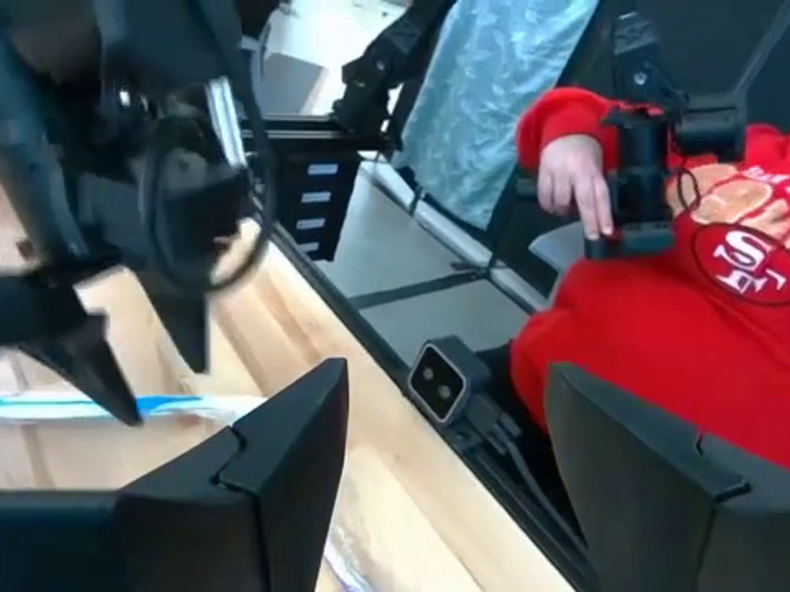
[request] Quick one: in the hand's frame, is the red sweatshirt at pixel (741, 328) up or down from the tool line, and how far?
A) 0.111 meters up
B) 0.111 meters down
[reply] B)
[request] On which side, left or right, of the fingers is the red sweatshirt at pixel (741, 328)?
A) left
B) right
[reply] B)
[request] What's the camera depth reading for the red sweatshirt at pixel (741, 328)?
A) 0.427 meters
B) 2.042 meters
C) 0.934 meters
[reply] A)
